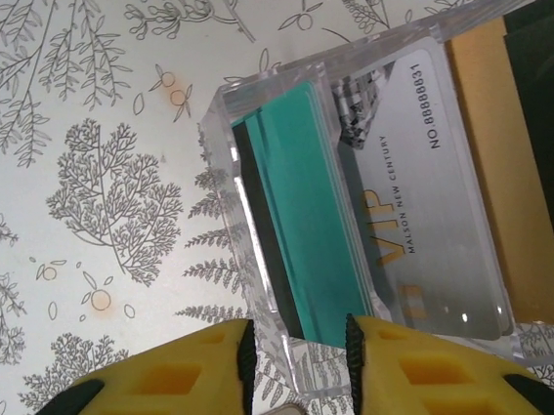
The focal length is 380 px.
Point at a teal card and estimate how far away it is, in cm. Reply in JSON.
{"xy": [309, 221], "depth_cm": 12.7}
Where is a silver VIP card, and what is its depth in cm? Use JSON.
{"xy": [421, 201], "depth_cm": 11.5}
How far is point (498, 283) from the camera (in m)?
0.104
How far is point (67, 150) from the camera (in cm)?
16.6
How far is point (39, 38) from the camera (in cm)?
16.5
